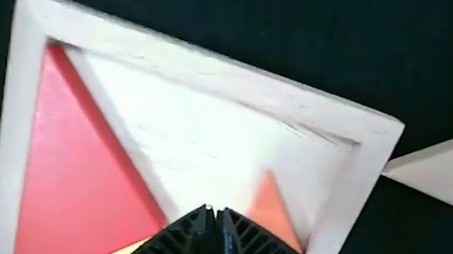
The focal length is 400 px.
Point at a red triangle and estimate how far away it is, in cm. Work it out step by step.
Pixel: (77, 182)
Opposite edges: (26, 168), (145, 185)
Apparent span = sqrt((145 - 26)^2 + (185 - 168)^2) = 120 px
Actual span ≈ 4.1 cm
Distance from the camera = focal length * actual span / apparent span = 400 * 4.1 / 120 = 13.7 cm
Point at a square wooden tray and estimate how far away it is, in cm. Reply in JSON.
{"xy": [211, 76], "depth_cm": 12.7}
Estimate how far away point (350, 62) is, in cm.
12.5
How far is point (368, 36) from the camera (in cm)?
12.3
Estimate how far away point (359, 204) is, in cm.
14.1
